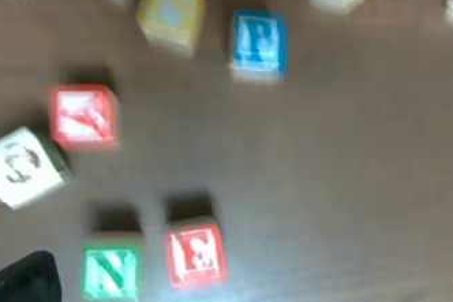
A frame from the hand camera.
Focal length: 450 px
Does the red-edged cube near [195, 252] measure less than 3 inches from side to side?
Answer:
Yes
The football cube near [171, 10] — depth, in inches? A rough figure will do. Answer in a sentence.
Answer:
I'd say 10 inches.
